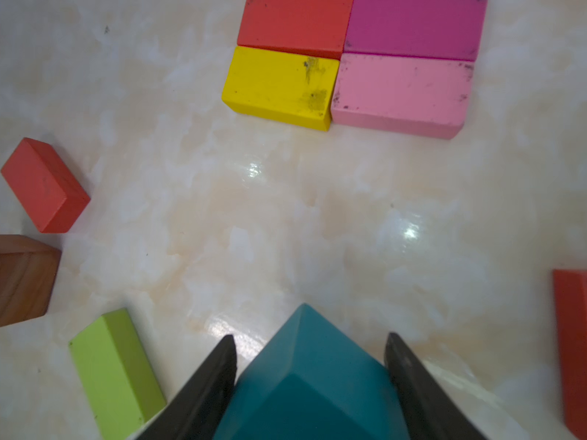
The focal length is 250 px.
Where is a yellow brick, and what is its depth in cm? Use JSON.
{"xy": [280, 86], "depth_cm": 12.9}
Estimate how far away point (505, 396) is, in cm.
10.8
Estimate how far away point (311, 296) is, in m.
0.13
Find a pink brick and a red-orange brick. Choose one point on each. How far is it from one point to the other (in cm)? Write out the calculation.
Pink brick: at (395, 94), depth: about 11.6 cm
Red-orange brick: at (47, 190), depth: about 15.7 cm
Difference across the image: about 21.1 cm
Depth difference = 15.7 - 11.6 = 4.1 cm
Distance = sqrt(difference across the image^2 + depth difference^2) = sqrt(21.1^2 + 4.1^2) = 21.5 cm
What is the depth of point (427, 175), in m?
0.12
